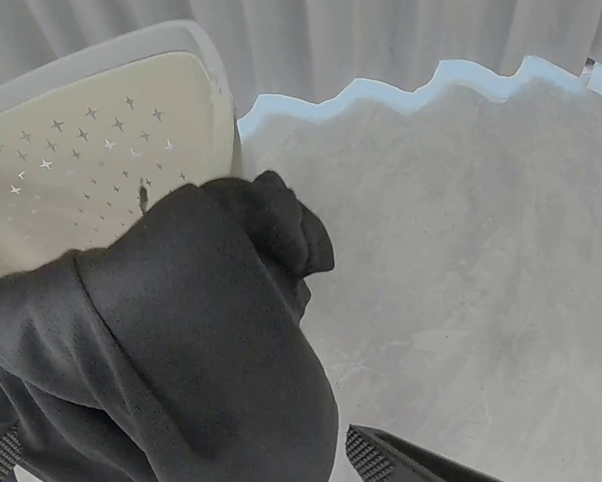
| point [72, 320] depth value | 9.0 cm. |
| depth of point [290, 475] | 15.2 cm. |
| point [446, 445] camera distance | 38.0 cm. |
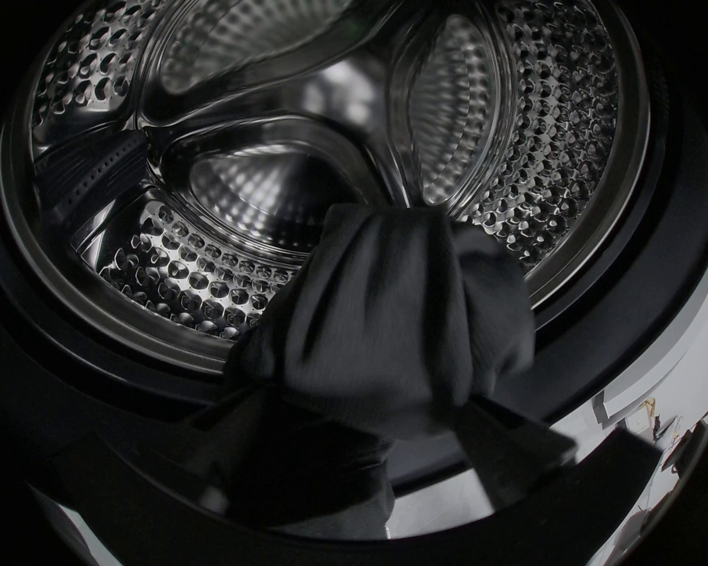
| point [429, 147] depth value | 22.7 cm. |
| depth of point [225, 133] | 16.5 cm. |
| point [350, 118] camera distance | 18.2 cm. |
